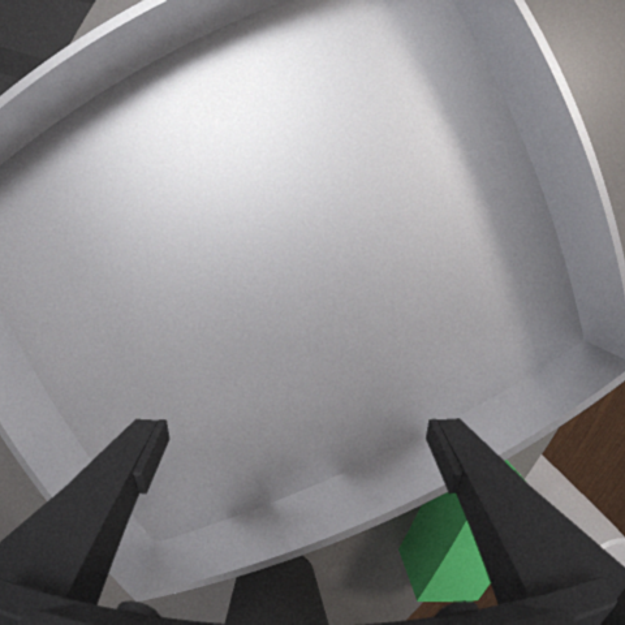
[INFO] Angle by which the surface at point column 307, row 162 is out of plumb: 90 degrees
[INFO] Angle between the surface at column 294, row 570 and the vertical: 6 degrees
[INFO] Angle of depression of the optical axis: 77 degrees
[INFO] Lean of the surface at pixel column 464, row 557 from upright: 90 degrees
